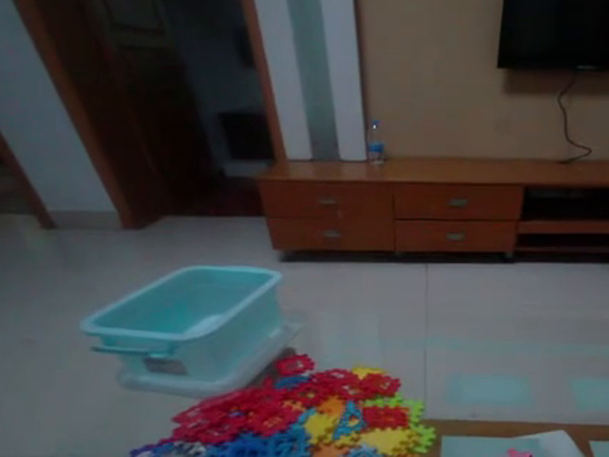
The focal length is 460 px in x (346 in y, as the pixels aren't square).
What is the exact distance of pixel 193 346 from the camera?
643mm

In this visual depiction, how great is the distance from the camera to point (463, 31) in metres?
1.87

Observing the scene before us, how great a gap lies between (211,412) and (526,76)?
6.568ft

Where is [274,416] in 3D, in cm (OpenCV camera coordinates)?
(-4.2, 29.4, 53.6)

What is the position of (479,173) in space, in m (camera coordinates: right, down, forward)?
(0.732, -0.318, 1.936)

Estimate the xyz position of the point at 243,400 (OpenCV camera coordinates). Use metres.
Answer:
(-0.081, 0.290, 0.590)

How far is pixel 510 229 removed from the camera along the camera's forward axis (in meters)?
1.84

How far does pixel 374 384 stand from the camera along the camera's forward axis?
0.59 metres

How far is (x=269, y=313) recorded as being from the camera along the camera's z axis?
2.493 ft

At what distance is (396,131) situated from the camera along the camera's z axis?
207.2 centimetres

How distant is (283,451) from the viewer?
47.9 centimetres

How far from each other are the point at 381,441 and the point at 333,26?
1.96 meters

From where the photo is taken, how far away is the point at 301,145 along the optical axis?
2262mm

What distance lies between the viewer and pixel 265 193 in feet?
6.76
